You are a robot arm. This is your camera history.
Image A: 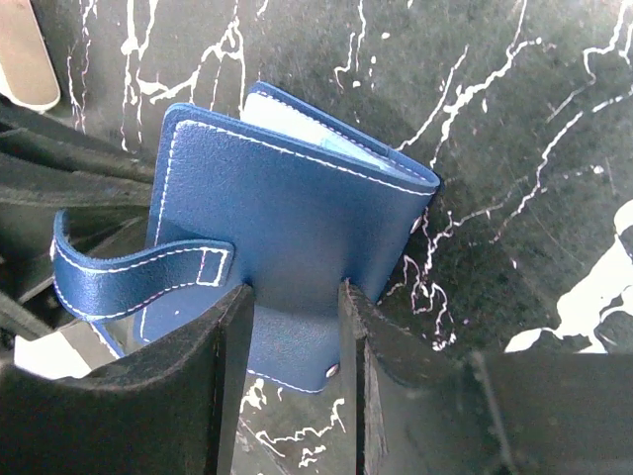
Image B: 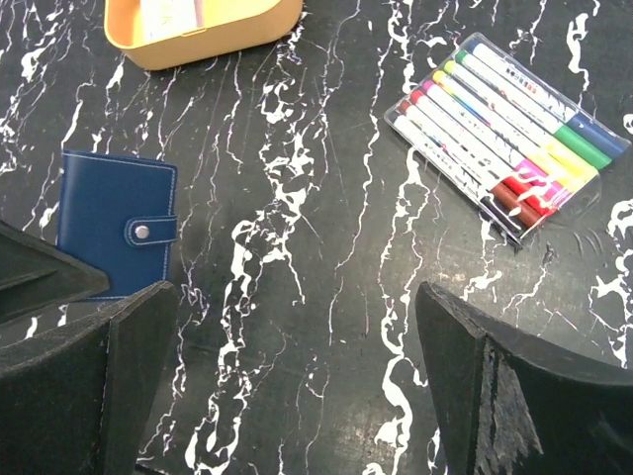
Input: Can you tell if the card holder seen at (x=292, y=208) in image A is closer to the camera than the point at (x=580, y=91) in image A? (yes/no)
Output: No
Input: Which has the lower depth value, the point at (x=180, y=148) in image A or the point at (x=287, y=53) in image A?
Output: The point at (x=180, y=148) in image A
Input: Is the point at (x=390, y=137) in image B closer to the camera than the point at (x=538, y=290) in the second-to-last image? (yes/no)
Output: No
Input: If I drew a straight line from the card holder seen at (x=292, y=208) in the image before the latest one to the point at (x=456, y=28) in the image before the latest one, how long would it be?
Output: Around 6.7 cm
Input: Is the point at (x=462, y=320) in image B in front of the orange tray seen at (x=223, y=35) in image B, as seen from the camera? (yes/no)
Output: Yes
